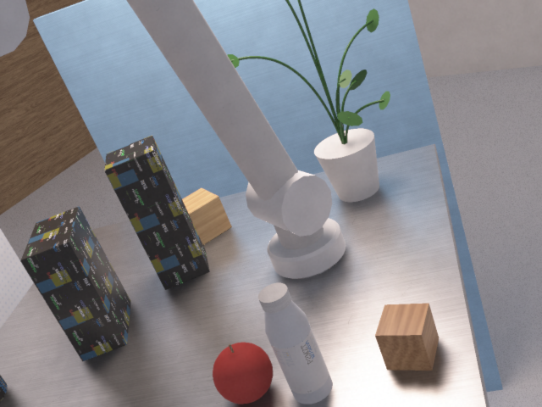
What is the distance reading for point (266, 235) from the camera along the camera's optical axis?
3.309 ft

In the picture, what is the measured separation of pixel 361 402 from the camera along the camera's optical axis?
2.138 feet

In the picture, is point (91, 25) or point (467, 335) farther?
point (91, 25)

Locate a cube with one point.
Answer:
[207, 214]

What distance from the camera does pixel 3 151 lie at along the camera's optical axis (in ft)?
13.798

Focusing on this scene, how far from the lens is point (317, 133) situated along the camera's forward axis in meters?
1.394

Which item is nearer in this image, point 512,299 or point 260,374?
point 260,374

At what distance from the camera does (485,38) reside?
342.9 centimetres

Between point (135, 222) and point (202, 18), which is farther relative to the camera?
point (135, 222)

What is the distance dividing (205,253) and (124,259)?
0.176 metres

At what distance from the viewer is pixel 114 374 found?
83.1cm

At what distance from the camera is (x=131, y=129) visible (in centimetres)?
144.6

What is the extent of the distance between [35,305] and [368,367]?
61.2 centimetres

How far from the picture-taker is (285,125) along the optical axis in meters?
1.394

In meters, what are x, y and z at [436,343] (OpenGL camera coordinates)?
(0.171, -0.145, -0.681)

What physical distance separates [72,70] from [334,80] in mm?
553

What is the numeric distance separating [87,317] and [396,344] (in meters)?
0.413

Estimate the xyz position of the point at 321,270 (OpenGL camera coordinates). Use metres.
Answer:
(0.066, -0.088, -0.864)
